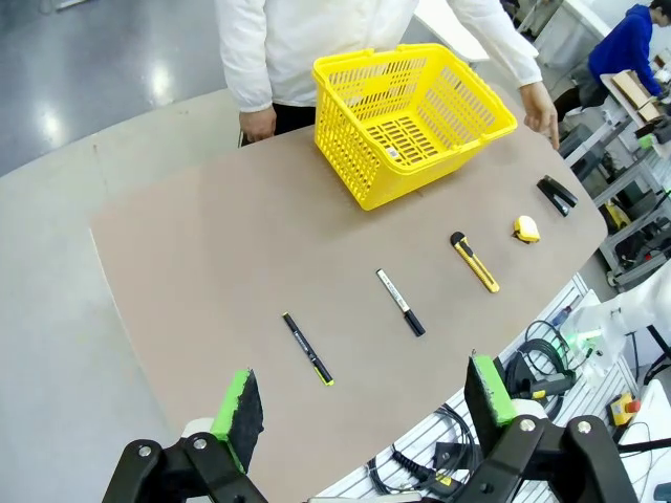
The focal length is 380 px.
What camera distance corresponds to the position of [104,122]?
1.671 m

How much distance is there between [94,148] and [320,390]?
5.722 feet

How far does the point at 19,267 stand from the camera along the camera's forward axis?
49.64 inches

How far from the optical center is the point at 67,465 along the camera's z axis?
1.016 metres

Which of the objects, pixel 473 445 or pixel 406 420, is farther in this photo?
pixel 473 445

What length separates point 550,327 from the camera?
0.904 m

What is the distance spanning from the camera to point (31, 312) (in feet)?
3.976

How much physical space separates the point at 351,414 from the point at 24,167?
196.7 centimetres

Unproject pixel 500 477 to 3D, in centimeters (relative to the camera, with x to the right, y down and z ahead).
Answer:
(3.9, 5.2, 7.3)

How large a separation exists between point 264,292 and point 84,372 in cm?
110.4

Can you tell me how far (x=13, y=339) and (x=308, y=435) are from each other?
143.8 centimetres

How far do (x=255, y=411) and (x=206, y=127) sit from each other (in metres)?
1.931

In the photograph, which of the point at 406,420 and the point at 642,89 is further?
the point at 642,89

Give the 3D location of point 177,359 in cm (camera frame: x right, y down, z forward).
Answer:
(-23.7, 15.6, 52.5)

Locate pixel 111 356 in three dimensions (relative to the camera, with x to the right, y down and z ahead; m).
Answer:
(-0.856, 0.386, 1.249)

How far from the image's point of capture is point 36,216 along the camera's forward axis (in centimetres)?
137.1

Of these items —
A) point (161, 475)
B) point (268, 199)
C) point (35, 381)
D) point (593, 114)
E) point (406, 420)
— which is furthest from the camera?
point (593, 114)

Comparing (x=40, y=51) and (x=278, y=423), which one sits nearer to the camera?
(x=278, y=423)

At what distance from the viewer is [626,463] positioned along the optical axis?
0.717 m

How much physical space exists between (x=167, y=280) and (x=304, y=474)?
36.9 cm

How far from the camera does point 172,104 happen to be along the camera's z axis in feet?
5.975

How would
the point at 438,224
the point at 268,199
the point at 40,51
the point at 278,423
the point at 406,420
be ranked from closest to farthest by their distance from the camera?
the point at 278,423, the point at 406,420, the point at 268,199, the point at 438,224, the point at 40,51

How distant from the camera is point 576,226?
0.883 metres
